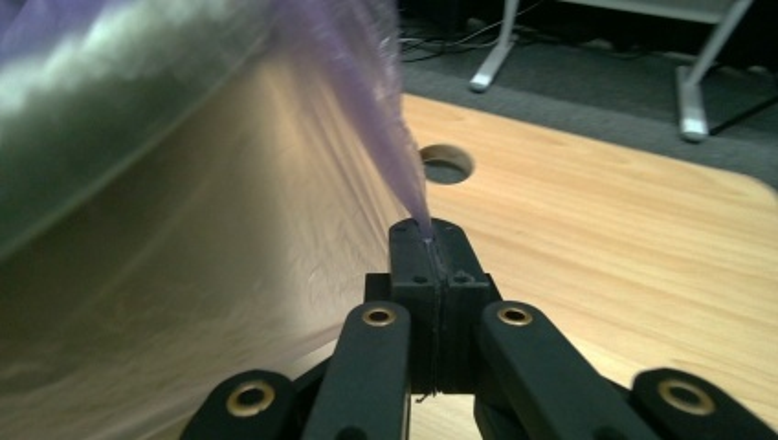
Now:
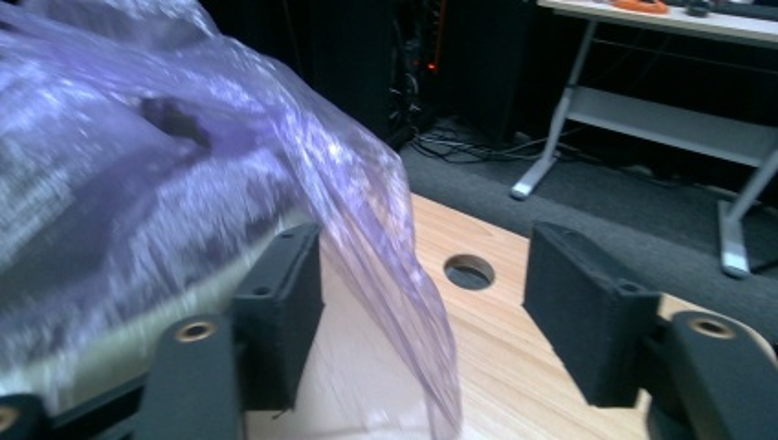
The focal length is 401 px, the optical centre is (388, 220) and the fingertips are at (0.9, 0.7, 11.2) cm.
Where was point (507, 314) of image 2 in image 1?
[493, 205]
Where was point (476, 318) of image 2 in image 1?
[457, 215]
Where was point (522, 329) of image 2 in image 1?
[512, 218]
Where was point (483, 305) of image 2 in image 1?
[465, 199]
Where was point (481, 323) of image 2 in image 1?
[465, 220]
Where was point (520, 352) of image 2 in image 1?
[514, 246]
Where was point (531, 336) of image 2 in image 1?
[524, 225]
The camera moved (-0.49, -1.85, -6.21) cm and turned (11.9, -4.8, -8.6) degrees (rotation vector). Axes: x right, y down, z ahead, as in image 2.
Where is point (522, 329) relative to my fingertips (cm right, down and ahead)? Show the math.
Match in image 1: (512, 218)
Lens distortion: small
Corrected for the turn = (512, 218) rotated by (-11.9, 4.8, 8.6) degrees = (546, 326)
Shift in x = 546 - 522 = 24 px
Pixels from centre = 546 - 388 = 158 px
Depth = (focal length * move right - pixels from centre * move ahead) / shift = (401 * (-0.49) - 158 * (-6.21)) / 24 = (-196.49 - (-981.18)) / 24 = 784.69 / 24 = 32.7 cm
Right of the camera = (x - centre x) * depth / focal length = (522 - 388) * 32.7 / 401 = 10.9 cm
Down from the camera = (y - centre y) * depth / focal length = (329 - 220) * 32.7 / 401 = 8.9 cm
From the fingertips = (right, down, depth) - fingertips = (10.9, 8.9, 32.7) - (0.9, 0.7, 11.2) = (10.0, 8.2, 21.5) cm
Would closing now pinch that exact spot? no
